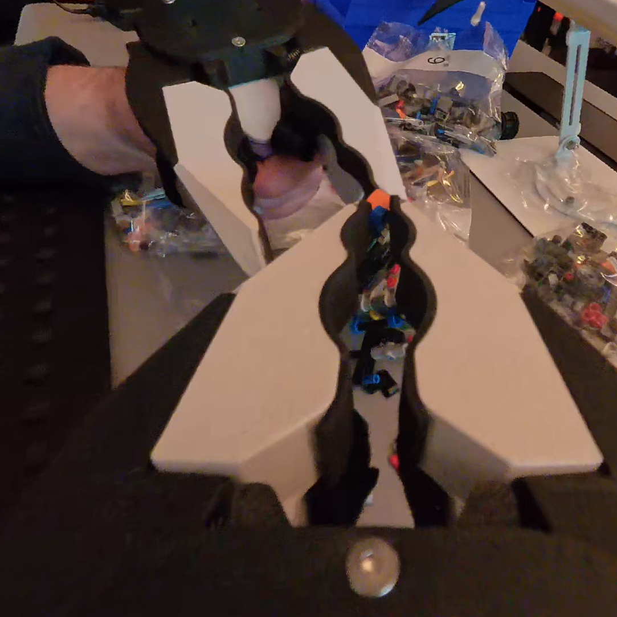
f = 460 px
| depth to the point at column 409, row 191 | 37.8 cm |
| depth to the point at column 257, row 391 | 7.8 cm |
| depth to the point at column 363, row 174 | 17.8 cm |
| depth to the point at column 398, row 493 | 23.6 cm |
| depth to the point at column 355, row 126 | 18.0 cm |
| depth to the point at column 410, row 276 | 10.1 cm |
